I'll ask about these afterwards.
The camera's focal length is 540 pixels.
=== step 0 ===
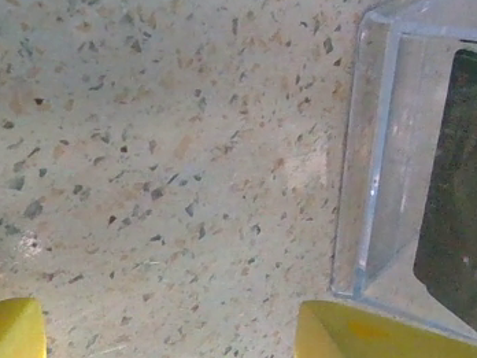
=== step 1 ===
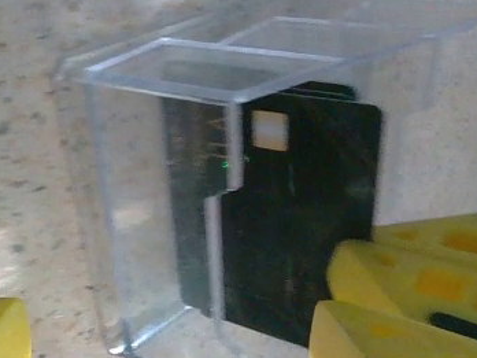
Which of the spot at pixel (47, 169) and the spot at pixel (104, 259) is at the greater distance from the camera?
spot at pixel (104, 259)
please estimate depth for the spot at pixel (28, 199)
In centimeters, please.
13.8
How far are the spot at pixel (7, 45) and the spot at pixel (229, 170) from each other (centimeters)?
6.6
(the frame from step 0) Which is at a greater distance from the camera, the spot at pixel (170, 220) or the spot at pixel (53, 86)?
spot at pixel (170, 220)
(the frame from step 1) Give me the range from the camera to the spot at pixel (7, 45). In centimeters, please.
11.8
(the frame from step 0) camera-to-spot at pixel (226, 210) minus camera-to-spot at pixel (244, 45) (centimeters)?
2.1
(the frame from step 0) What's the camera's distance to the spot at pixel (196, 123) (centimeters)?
11.5
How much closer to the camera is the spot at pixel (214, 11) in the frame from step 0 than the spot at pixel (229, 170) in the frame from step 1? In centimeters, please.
4.2
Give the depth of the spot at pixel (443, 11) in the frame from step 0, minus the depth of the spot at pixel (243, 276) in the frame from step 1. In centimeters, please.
-2.2
